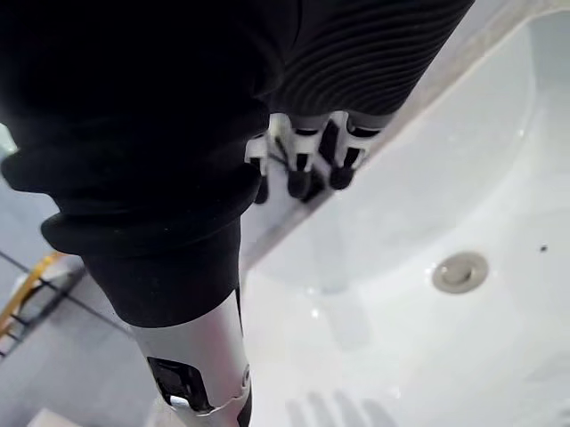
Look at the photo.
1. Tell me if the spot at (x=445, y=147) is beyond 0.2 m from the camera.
yep
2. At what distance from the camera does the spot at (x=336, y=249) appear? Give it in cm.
roughly 36.7 cm
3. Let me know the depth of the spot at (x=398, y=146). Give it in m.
roughly 0.318 m
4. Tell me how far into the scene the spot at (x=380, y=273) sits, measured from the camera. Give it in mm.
roughly 346 mm
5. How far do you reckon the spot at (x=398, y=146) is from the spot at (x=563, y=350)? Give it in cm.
roughly 23.5 cm
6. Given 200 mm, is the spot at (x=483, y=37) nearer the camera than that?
nope
